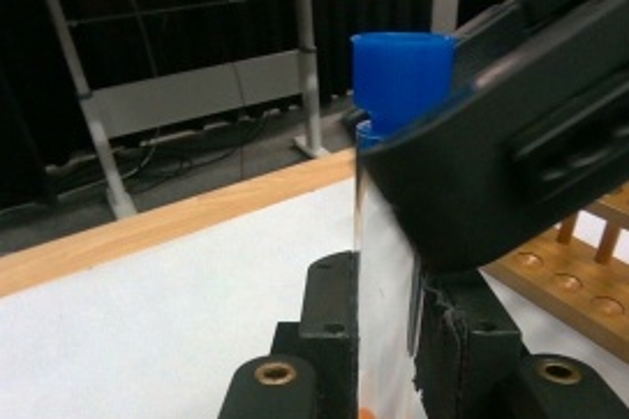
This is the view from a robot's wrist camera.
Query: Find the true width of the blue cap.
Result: 14 mm.
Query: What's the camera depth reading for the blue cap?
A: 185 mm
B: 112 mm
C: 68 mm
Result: C
